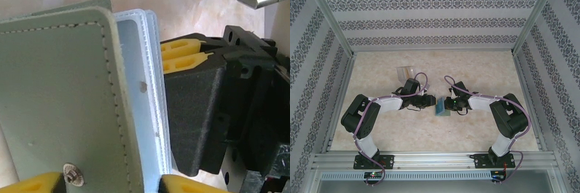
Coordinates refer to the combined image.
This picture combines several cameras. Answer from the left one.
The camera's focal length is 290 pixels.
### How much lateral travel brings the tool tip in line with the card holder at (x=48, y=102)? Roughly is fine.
2 centimeters left

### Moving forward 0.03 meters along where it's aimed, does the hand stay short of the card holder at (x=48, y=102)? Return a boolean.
False

